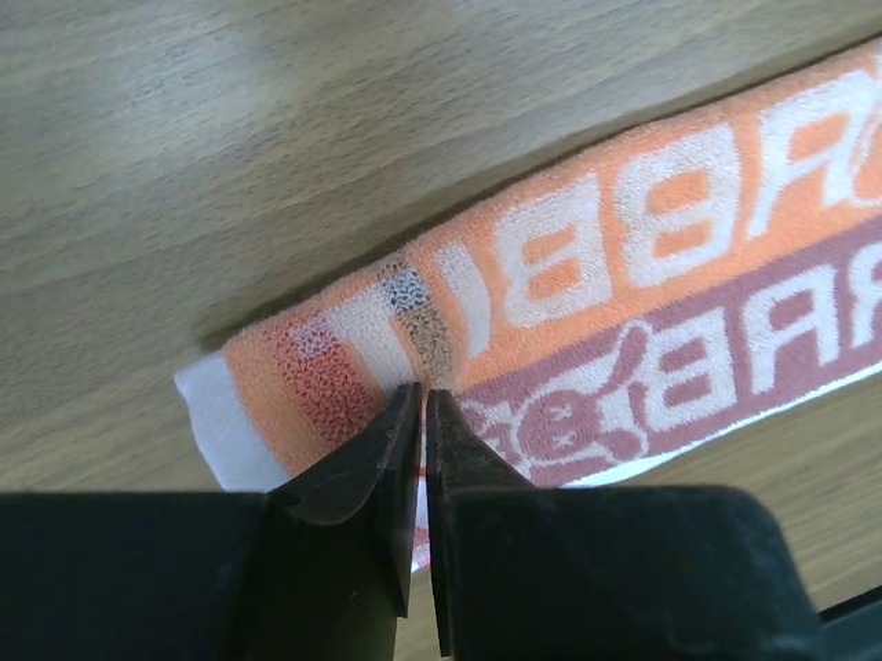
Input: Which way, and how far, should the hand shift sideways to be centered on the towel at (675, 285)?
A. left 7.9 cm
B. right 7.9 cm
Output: B
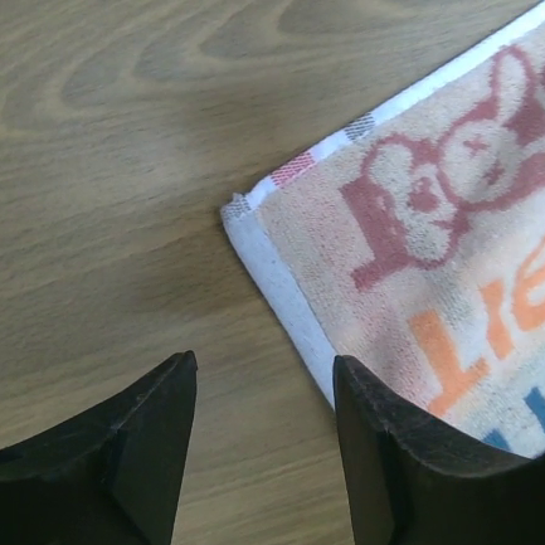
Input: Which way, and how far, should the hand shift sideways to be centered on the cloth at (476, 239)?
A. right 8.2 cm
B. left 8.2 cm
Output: A
